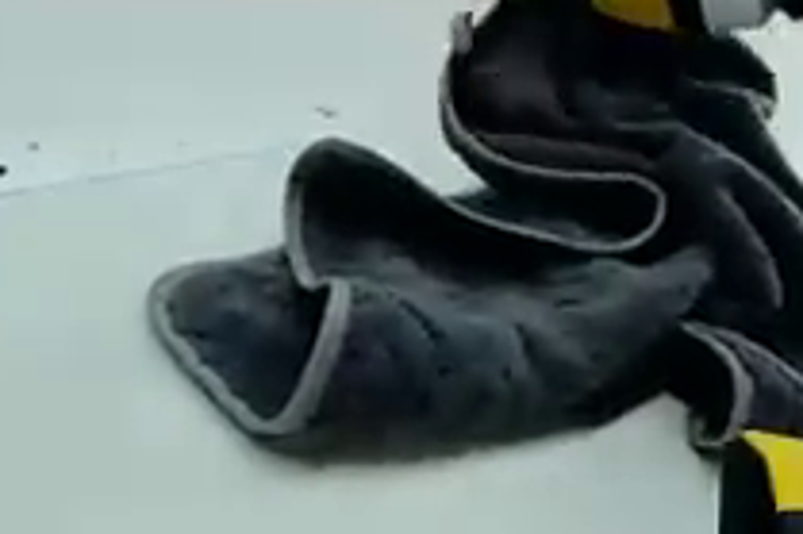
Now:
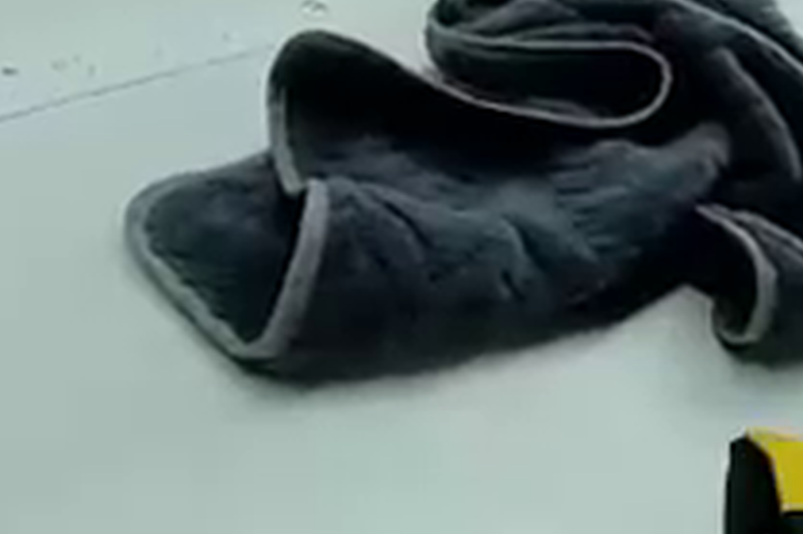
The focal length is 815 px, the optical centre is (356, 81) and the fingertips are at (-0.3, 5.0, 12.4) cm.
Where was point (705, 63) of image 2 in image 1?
[698, 193]
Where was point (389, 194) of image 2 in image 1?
[402, 293]
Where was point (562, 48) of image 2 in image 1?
[564, 176]
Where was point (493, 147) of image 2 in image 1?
[496, 260]
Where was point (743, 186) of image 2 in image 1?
[725, 306]
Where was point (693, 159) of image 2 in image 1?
[679, 280]
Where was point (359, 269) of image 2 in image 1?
[374, 359]
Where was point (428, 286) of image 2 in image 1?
[437, 378]
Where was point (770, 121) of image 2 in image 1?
[755, 251]
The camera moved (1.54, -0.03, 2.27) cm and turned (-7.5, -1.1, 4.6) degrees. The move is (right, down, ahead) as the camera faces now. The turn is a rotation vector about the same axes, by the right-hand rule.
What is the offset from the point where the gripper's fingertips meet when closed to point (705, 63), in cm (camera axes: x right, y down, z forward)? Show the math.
Same point in image 1: (698, 193)
Lens distortion: too large to triangulate
Estimated depth ≈ 32.0 cm
Right of the camera ≈ 14.6 cm
Down from the camera ≈ -0.8 cm
From the fingertips = (right, down, depth) - fingertips = (14.6, -0.8, 32.0) - (-0.3, 5.0, 12.4) = (14.9, -5.8, 19.6) cm
If I closed now, would that point be between the fingertips? no
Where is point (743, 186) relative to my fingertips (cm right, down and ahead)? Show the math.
Same point in image 1: (725, 306)
Lens distortion: too large to triangulate
Estimated depth ≈ 28.6 cm
Right of the camera ≈ 14.9 cm
Down from the camera ≈ 4.0 cm
From the fingertips = (right, down, depth) - fingertips = (14.9, 4.0, 28.6) - (-0.3, 5.0, 12.4) = (15.2, -1.0, 16.2) cm
If I closed now, would that point be between the fingertips? no
